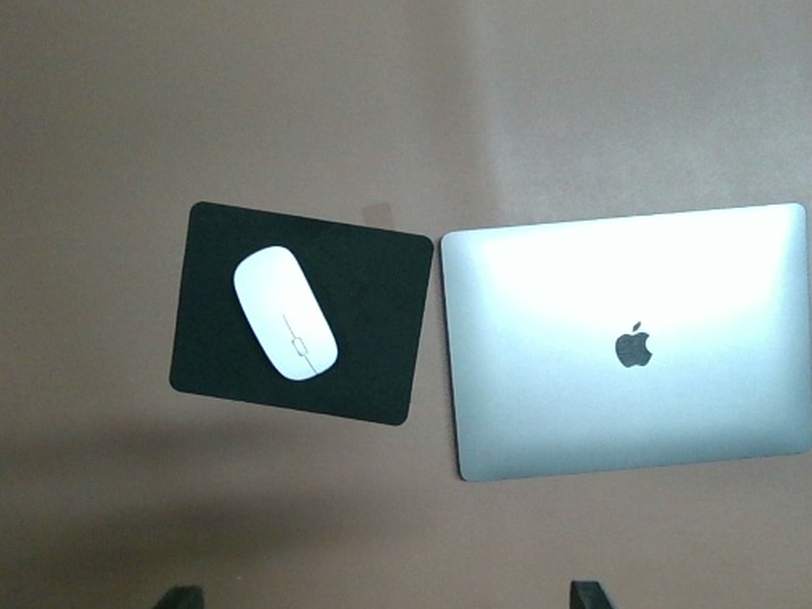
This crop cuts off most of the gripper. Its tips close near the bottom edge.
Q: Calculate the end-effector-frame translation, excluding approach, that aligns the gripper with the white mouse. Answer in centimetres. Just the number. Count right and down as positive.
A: (-10.5, -6.4)
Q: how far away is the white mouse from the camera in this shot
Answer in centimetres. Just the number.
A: 50.3
